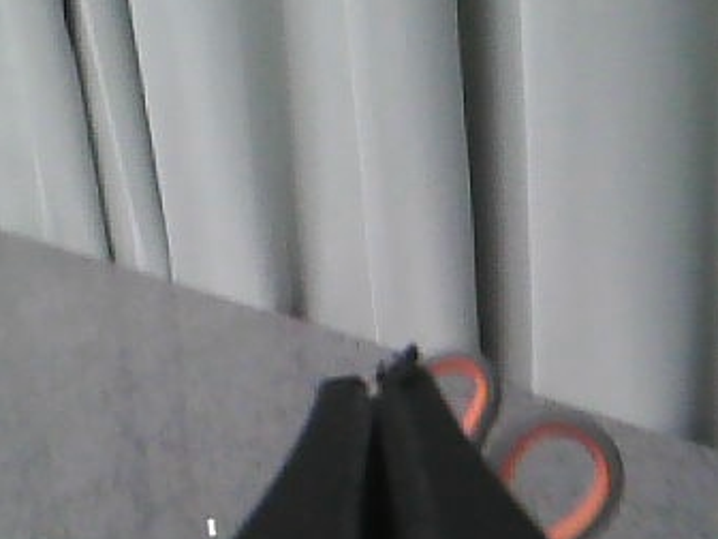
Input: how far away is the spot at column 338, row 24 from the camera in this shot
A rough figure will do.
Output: 0.64 m.
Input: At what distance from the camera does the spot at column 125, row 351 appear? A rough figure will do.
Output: 0.72 m.
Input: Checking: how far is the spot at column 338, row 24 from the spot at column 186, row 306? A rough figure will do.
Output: 0.25 m.
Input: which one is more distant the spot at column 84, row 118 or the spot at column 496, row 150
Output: The spot at column 84, row 118.
